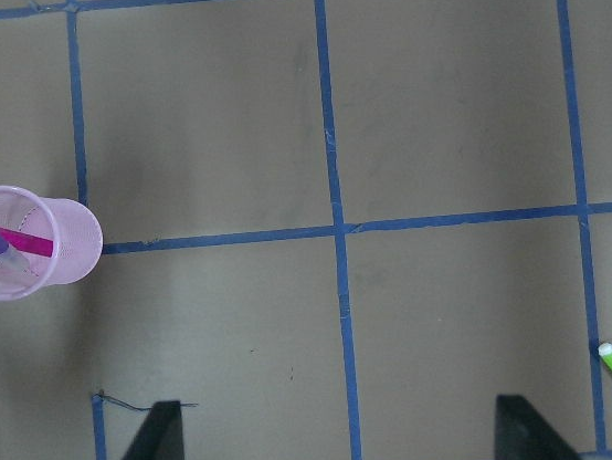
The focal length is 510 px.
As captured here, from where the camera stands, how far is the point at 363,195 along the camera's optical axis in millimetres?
499

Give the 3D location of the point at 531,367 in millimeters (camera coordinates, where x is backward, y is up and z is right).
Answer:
(-502, -133, 219)

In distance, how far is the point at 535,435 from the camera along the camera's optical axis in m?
0.123

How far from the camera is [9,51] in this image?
1.620 ft

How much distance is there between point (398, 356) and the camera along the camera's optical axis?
500mm

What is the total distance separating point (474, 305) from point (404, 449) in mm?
154

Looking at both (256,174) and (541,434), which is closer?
(541,434)

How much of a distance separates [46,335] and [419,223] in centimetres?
37.7

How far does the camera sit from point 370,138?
49.9 centimetres

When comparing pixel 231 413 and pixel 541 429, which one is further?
pixel 231 413

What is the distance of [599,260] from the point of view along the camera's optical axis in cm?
50.3

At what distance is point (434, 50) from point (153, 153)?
0.292 meters

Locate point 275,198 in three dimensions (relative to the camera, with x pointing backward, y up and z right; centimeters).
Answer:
(-49.8, 3.1, -3.0)

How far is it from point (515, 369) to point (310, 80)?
34.4cm

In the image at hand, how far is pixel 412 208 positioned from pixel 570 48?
0.722 ft

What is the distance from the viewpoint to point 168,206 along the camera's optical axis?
0.496 meters

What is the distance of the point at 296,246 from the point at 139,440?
14.94 inches

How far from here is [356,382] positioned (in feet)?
1.640

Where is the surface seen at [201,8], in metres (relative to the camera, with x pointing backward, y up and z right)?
(-0.496, 0.216, -0.102)

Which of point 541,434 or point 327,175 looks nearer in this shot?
point 541,434

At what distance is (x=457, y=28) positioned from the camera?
500mm
